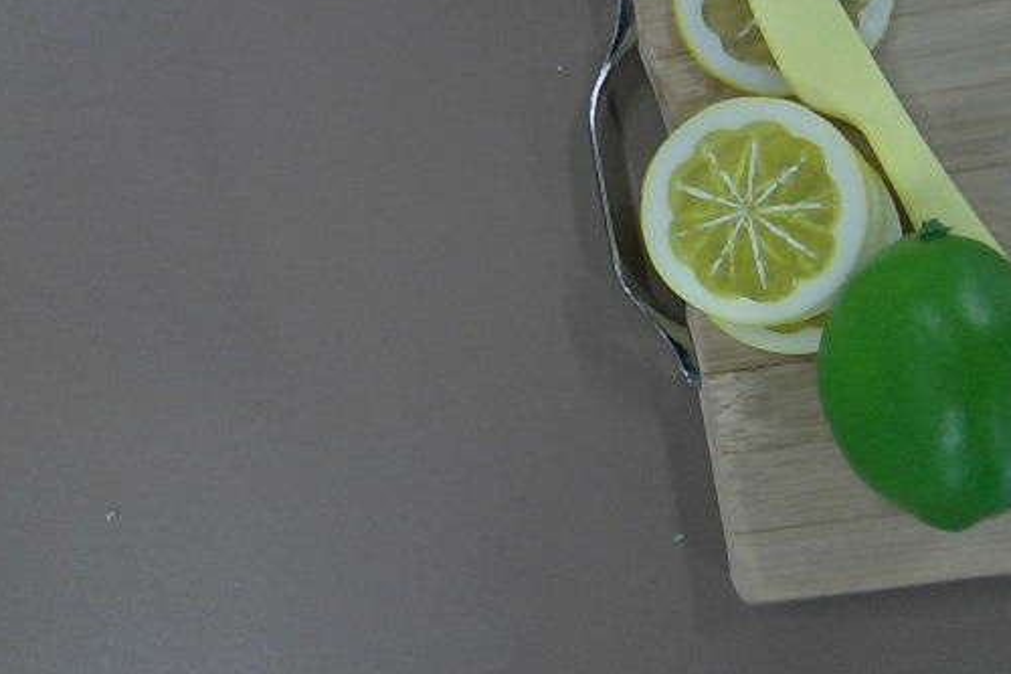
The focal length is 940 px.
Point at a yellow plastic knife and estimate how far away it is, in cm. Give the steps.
Position in the image: (830, 67)
Endpoints: (798, 94), (868, 50)
Span in the image = √((868 - 798)² + (94 - 50)²) = 83 px
True span ≈ 2.1 cm
Distance from the camera = focal length × true span / span in the image = 940 × 2.1 / 83 = 23.8 cm
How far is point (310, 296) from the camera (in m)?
0.281
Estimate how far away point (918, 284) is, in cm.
20.6
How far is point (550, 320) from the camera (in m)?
0.274
